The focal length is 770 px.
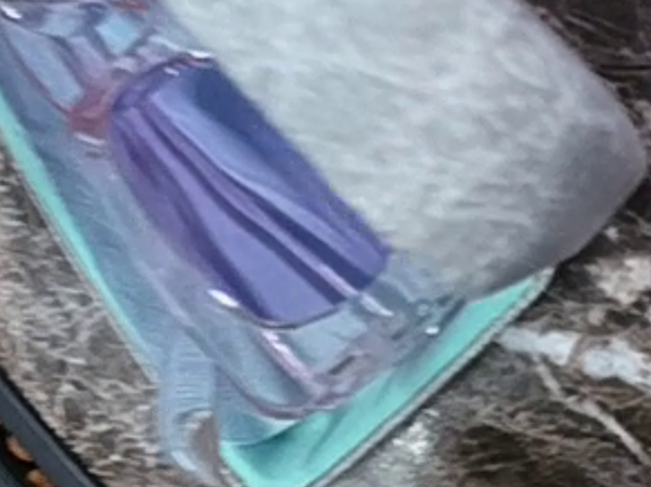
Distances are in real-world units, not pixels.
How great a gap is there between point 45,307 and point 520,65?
0.14 m

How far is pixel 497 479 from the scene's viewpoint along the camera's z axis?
0.12 m

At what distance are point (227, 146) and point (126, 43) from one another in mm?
32

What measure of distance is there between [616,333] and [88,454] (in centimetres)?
10.9

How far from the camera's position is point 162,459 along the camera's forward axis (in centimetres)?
14.9

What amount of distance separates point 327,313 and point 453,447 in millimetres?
35

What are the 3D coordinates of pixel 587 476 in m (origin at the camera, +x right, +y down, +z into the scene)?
(0.043, 0.040, 0.119)

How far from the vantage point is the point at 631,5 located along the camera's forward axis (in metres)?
0.12

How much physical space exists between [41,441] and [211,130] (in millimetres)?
87

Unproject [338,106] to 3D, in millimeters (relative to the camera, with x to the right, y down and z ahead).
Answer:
(1, -9, 49)

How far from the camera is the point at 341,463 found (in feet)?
0.43

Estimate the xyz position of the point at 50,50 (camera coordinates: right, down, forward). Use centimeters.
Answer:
(-5.4, -3.6, 13.9)

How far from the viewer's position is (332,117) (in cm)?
4.9

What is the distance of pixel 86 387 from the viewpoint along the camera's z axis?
0.16 meters

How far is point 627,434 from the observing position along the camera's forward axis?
11.7 cm

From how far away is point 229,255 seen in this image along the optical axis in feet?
0.38

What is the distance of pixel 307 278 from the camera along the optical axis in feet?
0.38
